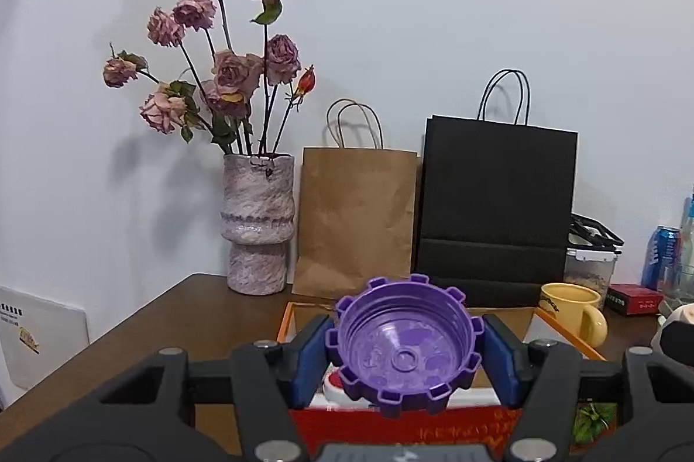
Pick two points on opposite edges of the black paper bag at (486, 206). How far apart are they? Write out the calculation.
Real span ≈ 25.5 cm
Edges: (419, 200), (570, 214)
Span in pixels = √((570 − 419)² + (214 − 200)²) = 152 px
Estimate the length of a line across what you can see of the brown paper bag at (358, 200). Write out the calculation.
Real span ≈ 20.4 cm
Edges: (300, 196), (414, 204)
Span in pixels = √((414 − 300)² + (204 − 196)²) = 114 px
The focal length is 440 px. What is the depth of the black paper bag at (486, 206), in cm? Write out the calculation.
Distance = focal length × real span ÷ span in pixels = 440 × 25.5 ÷ 152 = 73.8 cm
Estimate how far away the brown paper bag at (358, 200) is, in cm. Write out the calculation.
Distance = focal length × real span ÷ span in pixels = 440 × 20.4 ÷ 114 = 78.7 cm
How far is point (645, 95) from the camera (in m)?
0.78
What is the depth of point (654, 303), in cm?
74.2
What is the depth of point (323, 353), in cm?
12.8
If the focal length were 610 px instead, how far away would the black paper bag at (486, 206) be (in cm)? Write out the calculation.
Distance = focal length × real span ÷ span in pixels = 610 × 25.5 ÷ 152 = 102.3 cm
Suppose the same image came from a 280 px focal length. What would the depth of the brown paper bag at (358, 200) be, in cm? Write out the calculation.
Distance = focal length × real span ÷ span in pixels = 280 × 20.4 ÷ 114 = 50.1 cm
